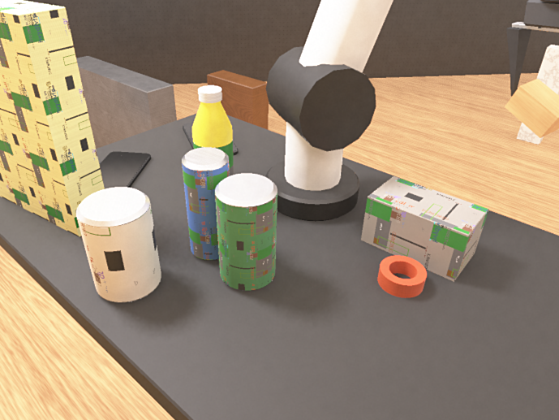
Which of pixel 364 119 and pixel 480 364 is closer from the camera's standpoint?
pixel 480 364

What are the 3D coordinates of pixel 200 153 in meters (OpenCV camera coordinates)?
(-0.090, -0.065, 0.510)

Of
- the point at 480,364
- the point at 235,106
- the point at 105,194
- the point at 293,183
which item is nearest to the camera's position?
the point at 480,364

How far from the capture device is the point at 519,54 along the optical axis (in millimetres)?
770

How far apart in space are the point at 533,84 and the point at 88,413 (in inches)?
53.37

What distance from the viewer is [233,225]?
46.3cm

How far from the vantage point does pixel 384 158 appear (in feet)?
8.821

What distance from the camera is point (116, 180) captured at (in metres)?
0.704

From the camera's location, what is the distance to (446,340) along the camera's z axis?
0.464 meters

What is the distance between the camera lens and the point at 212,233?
1.744 feet

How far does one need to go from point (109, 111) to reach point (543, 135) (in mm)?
2167

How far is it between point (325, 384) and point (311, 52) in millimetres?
384

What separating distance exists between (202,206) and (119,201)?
0.092 meters

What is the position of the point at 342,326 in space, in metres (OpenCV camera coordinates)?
(0.067, 0.122, 0.476)

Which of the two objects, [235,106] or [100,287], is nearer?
[100,287]

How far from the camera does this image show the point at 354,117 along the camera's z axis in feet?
1.889

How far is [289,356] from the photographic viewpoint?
1.449ft
